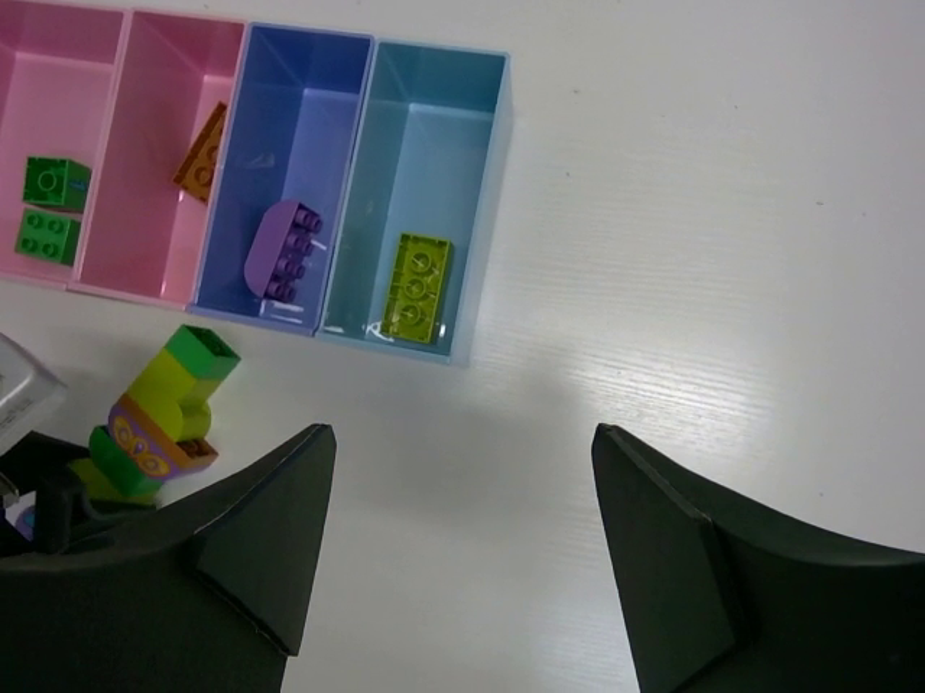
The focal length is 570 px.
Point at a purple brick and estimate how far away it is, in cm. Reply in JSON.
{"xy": [282, 250], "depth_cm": 34.7}
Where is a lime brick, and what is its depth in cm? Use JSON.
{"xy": [416, 286], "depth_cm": 35.2}
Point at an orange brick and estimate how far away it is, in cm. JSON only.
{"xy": [204, 152], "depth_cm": 37.7}
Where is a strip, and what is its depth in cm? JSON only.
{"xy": [164, 412], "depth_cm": 35.0}
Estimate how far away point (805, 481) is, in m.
0.33
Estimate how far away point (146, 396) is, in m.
0.35
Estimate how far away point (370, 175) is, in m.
0.33
